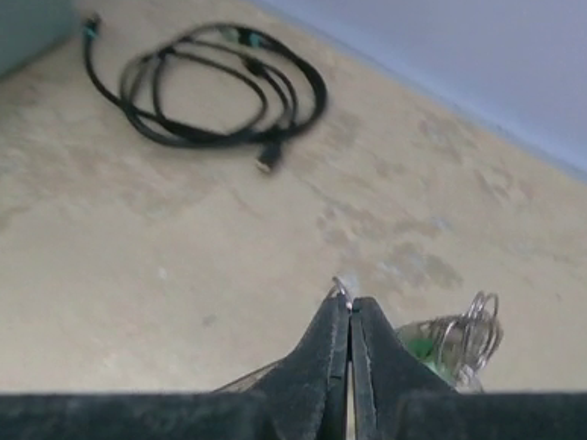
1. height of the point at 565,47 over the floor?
9.7 centimeters.
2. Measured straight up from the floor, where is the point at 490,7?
10.0 centimeters.
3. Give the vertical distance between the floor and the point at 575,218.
0.0 centimeters.
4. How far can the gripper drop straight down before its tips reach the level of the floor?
28.5 centimeters.
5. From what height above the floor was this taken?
40.7 centimeters.
